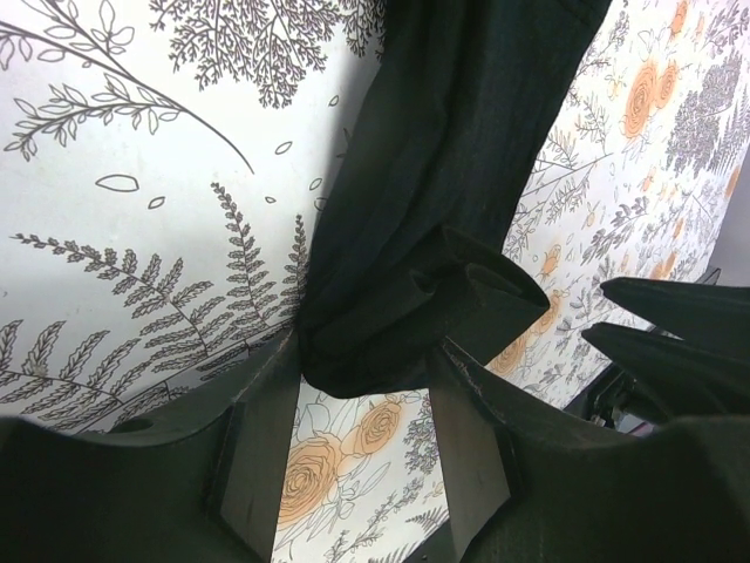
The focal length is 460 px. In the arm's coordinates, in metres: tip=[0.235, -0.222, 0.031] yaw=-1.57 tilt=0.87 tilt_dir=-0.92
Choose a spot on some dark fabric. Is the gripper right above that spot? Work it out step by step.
Dark fabric: at (470, 87)
Going straight down, the gripper lands at: (361, 341)
Offset right in the image: about 0.048 m
Offset up in the image: about 0.076 m
Image right, in the arm's axes = (cos(yaw), sin(yaw)) = (cos(-1.57), sin(-1.57)) = (0.001, -1.000)
Image up, in the arm's axes = (-sin(yaw), cos(yaw)) = (1.000, 0.001)
Move = offset right * image right + offset up * image up = 0.048 * (0.001, -1.000) + 0.076 * (1.000, 0.001) = (0.076, -0.048) m
Target = tip + move = (0.235, -0.222) + (0.076, -0.048) = (0.311, -0.270) m
Length of the move = sqrt(0.076^2 + (-0.048)^2) = 0.090 m
Lined up (within 0.02 m)? 0.090 >= 0.02, so no
